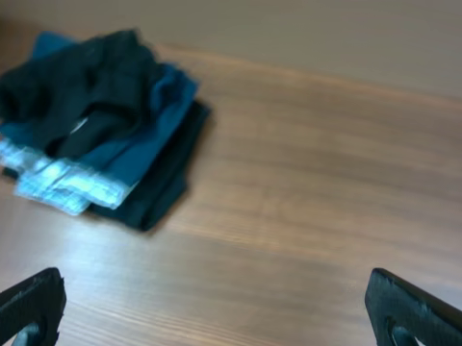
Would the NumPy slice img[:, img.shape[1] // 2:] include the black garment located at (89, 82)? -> no
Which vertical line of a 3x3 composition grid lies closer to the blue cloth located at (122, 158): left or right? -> left
